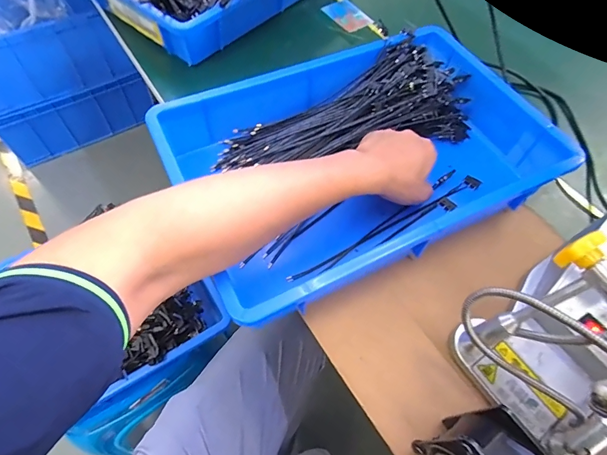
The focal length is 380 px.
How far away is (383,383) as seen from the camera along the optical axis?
1.258ft

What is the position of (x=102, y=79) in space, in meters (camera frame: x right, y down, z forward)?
(-0.711, -0.524, 1.359)

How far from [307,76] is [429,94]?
0.549 feet

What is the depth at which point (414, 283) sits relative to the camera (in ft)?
1.417

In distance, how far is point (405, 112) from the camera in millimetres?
526

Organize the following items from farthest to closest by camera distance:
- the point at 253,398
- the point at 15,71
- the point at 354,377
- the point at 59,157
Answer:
the point at 59,157, the point at 15,71, the point at 253,398, the point at 354,377

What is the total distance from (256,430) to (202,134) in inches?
15.63

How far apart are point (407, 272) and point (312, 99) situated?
276 mm

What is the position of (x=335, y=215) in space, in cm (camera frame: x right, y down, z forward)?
(4.0, -1.5, 47.7)

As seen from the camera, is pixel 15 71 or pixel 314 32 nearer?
pixel 314 32

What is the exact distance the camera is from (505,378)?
1.226ft

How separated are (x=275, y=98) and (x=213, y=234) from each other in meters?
0.308

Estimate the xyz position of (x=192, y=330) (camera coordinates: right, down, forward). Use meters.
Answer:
(-0.179, 0.167, 0.624)

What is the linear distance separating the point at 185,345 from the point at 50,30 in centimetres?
112.9

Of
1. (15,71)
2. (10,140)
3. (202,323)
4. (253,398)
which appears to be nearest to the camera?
(253,398)

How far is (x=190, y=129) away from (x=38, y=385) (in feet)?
1.188

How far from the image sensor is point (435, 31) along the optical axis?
1.821 feet

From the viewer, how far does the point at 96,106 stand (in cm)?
142.6

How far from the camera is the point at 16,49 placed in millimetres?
1147

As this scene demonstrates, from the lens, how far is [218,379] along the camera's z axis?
1.690ft

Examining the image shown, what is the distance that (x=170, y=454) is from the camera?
0.467m

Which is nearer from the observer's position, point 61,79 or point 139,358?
point 139,358

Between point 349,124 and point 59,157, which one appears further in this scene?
point 59,157
